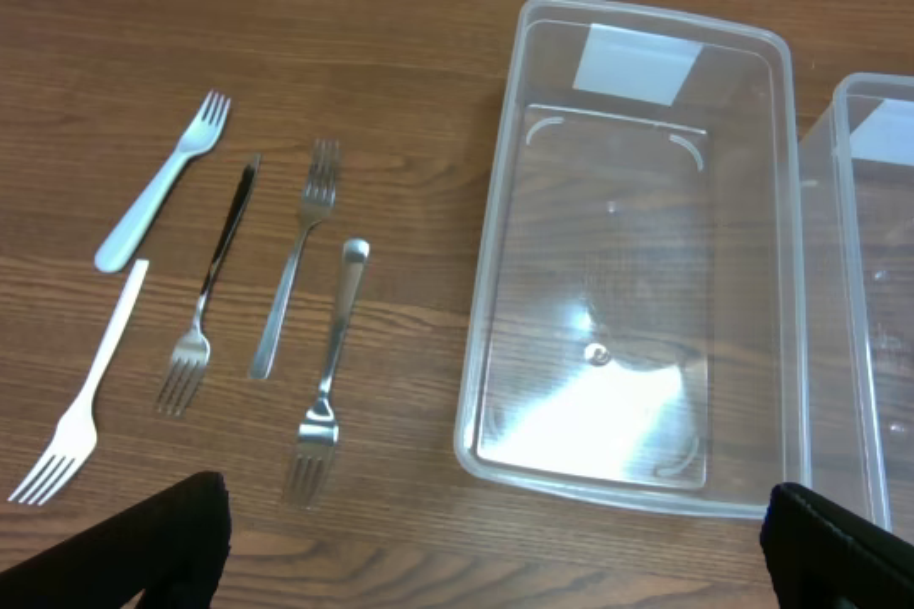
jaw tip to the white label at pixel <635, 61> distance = 0.388 m
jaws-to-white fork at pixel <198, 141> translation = 0.233 m left, 0.001 m up, 0.364 m forward
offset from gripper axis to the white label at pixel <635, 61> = 0.100 m right, 0.057 m up
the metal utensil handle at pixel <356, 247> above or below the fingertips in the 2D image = above
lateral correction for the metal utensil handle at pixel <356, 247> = left
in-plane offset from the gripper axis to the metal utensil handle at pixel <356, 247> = 0.106 m left, 0.068 m down
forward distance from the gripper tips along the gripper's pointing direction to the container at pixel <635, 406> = 0.243 m
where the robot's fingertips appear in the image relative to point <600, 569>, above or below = above
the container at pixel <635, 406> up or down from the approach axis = down
